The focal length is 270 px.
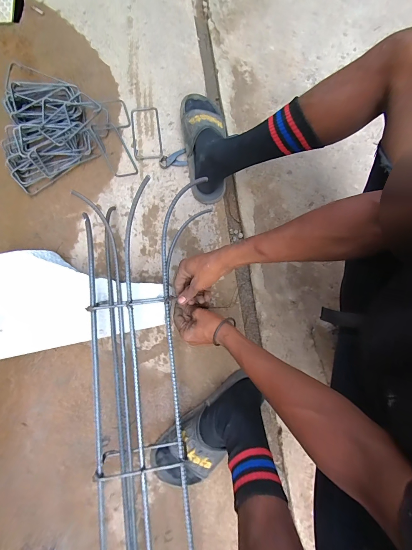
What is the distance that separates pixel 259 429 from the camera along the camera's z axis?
499 mm

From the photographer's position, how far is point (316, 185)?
2.218 ft

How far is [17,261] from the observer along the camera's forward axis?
532 millimetres

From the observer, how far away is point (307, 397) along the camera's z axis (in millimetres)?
369

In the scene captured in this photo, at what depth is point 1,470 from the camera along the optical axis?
0.57 meters

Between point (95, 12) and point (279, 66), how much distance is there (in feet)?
1.90

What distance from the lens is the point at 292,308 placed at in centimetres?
63.8

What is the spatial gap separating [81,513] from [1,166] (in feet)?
2.55

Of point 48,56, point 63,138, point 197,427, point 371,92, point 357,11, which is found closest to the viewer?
point 371,92

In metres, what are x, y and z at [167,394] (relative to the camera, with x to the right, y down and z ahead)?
(-0.085, 0.249, 0.609)

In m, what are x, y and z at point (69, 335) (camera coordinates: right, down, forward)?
(-0.266, 0.111, 0.529)

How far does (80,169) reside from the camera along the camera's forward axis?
0.64 metres

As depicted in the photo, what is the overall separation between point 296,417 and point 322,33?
1018 mm

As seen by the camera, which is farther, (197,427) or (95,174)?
(95,174)

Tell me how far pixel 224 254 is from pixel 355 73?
1.094ft

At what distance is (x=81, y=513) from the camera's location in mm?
576

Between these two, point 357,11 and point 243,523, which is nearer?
point 243,523

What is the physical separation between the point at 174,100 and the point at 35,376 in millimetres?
750

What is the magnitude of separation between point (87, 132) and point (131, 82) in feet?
0.70

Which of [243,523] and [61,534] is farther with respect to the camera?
[61,534]

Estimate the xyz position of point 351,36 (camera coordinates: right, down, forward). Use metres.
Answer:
(0.441, -0.726, 0.734)

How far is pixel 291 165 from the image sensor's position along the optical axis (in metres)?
0.67

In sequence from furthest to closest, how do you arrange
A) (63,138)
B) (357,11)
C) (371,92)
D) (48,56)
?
(357,11) > (48,56) > (63,138) > (371,92)
